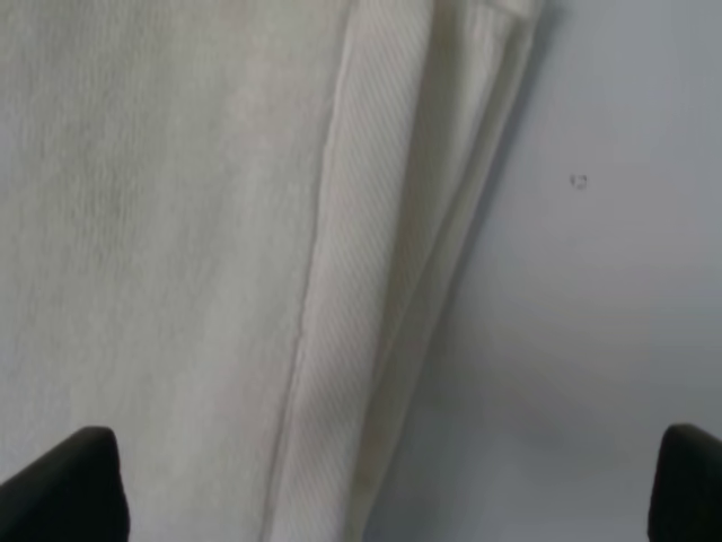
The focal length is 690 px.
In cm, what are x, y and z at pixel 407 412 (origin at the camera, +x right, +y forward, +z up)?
(1.2, 18.4, -3.7)

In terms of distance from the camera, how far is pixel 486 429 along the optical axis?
186 mm

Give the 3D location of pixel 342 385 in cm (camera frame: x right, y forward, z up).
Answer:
(-0.6, 18.1, -3.0)

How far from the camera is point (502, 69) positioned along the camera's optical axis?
0.165m

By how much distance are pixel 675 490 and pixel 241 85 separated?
0.408 ft

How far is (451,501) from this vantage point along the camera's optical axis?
0.625 feet

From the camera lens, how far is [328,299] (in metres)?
0.176

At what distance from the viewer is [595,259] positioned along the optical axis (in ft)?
0.577

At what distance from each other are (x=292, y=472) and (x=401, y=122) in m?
0.097

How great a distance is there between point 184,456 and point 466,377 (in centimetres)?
7.9

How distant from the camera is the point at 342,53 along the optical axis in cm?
16.3

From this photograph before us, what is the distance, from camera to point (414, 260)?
0.571 feet

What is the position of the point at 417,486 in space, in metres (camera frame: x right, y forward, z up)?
(0.015, 0.189, -0.058)

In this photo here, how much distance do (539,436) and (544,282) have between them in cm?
4.3

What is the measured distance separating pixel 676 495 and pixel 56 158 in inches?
5.93

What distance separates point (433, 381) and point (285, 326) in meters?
0.042

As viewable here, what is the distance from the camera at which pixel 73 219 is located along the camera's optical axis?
0.565ft

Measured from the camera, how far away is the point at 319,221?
0.565ft
